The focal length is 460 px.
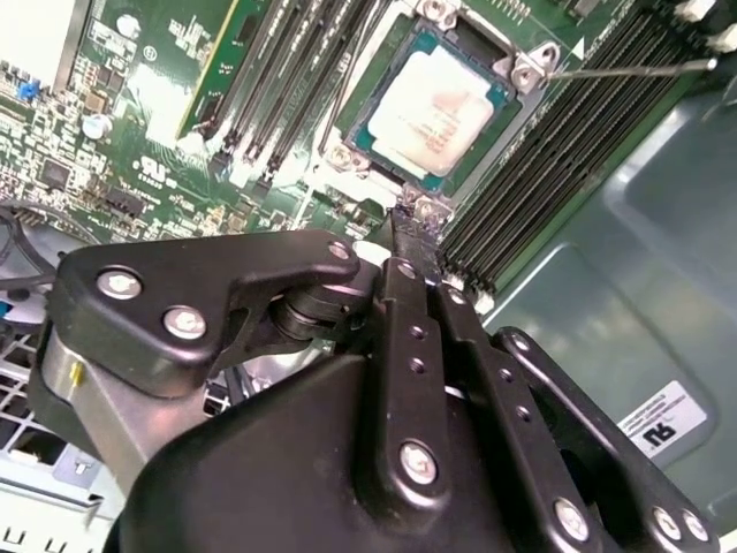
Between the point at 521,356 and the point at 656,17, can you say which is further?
the point at 656,17

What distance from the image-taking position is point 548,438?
0.264ft

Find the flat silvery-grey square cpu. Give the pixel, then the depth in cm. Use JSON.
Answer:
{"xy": [440, 106], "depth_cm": 19.0}

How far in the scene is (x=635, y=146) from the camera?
209 millimetres

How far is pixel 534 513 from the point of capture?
6.3 cm

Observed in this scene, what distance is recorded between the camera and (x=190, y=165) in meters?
0.21

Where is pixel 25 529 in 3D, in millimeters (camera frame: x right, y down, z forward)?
(-162, 122, 216)

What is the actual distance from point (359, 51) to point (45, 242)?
19.2cm

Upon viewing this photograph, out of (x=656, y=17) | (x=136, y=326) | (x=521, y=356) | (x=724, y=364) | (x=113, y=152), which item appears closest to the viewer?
(x=136, y=326)

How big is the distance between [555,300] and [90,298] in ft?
0.65

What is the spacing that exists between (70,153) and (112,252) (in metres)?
0.17

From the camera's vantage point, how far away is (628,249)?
0.19 meters

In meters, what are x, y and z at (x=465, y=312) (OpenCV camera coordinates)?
(0.026, 0.010, 0.121)

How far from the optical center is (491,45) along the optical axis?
184mm

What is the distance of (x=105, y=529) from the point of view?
8.61 inches

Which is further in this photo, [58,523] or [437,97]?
[58,523]

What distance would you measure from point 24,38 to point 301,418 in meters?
0.20

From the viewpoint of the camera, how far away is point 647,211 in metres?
0.19
